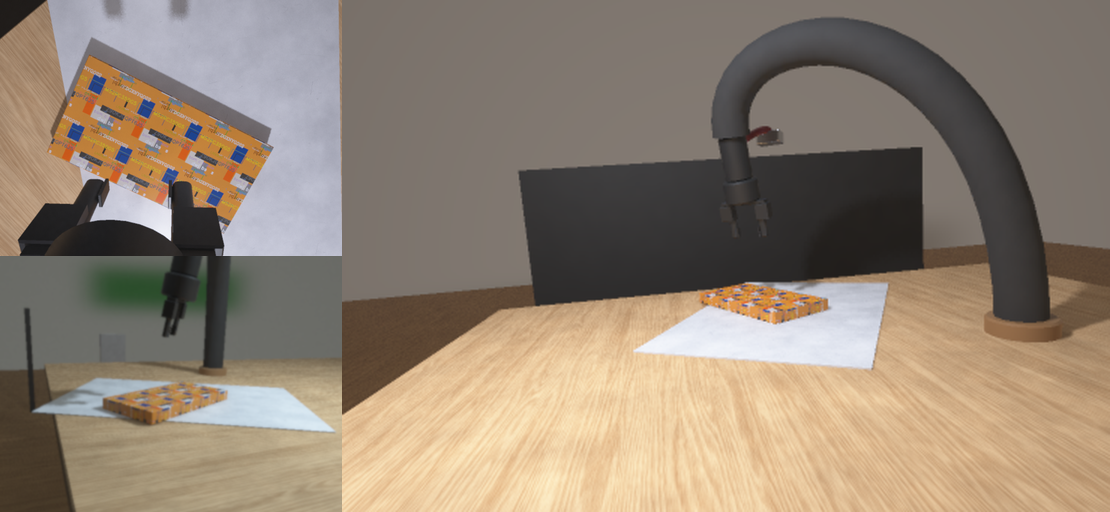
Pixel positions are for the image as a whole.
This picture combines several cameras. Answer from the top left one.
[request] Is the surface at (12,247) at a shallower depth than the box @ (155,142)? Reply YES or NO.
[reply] NO.
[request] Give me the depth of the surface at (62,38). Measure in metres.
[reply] 0.285 metres.
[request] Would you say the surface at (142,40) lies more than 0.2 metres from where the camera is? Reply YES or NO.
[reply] YES.
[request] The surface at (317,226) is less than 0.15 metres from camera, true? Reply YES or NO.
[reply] NO.
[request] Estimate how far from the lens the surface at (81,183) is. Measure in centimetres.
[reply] 31.6 centimetres.
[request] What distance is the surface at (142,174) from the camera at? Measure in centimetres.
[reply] 29.1 centimetres.
